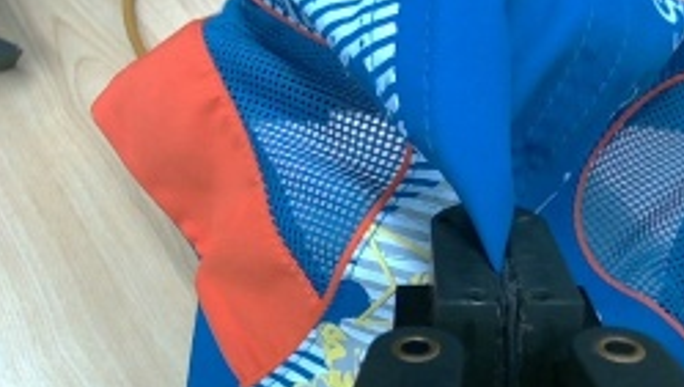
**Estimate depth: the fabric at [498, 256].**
Looks like 9.1 cm.

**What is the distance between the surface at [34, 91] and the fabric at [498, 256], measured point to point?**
Straight line: 28.6 cm.

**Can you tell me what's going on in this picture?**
A black gripper is holding a blue fabric item with mesh sections, orange-red trim and a printed pattern above a light wooden surface.

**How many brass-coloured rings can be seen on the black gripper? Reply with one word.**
Two

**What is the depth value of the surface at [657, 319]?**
Approximately 12.0 cm.

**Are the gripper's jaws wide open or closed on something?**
They are closed, pinching a fold of blue fabric.

